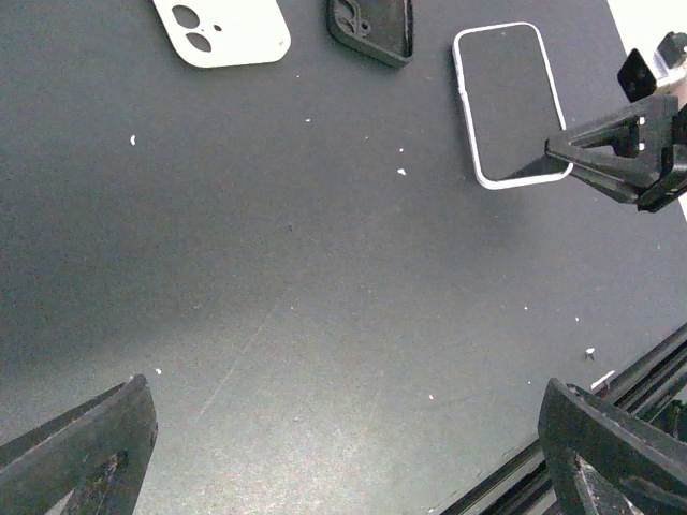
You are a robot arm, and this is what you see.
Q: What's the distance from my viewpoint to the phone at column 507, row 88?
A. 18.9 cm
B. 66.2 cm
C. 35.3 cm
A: C. 35.3 cm
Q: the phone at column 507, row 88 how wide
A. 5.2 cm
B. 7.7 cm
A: B. 7.7 cm
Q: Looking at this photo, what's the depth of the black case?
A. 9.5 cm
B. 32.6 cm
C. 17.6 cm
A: B. 32.6 cm
